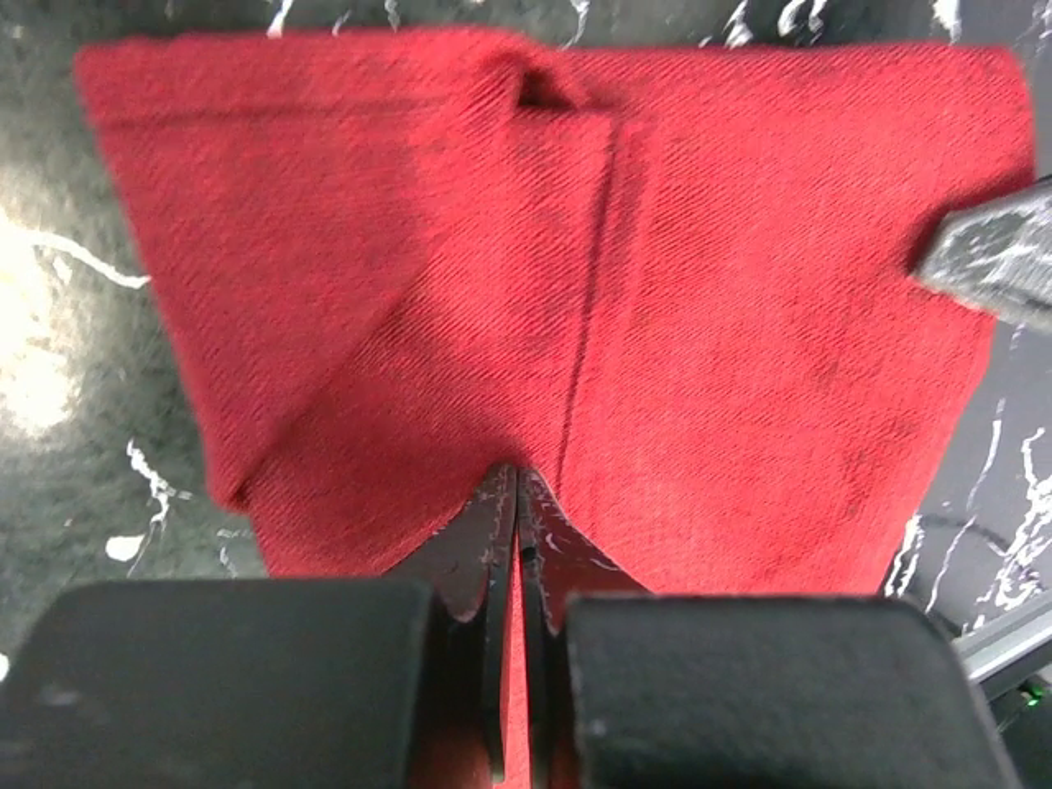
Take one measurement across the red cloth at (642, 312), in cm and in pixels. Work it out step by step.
Physical size ≈ 17.1 cm
Opposite edges: (157, 297), (992, 324)
Size in pixels = √((992 − 157)² + (324 − 297)²) = 835 px
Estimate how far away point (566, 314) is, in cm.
13.0
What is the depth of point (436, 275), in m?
0.119
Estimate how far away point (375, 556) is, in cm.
13.9
